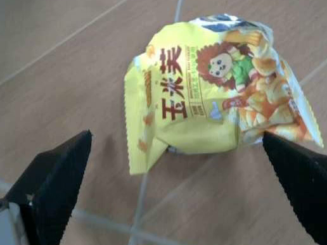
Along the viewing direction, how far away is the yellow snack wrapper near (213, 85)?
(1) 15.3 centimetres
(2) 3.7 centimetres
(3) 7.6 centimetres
(1)
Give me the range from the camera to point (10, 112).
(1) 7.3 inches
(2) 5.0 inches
(1)
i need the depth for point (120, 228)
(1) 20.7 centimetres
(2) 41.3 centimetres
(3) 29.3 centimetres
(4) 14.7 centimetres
(4)
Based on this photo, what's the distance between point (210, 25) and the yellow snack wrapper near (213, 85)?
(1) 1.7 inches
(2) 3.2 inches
(1)
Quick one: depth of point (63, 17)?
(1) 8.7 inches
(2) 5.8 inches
(1)
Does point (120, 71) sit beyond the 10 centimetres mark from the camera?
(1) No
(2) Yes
(2)
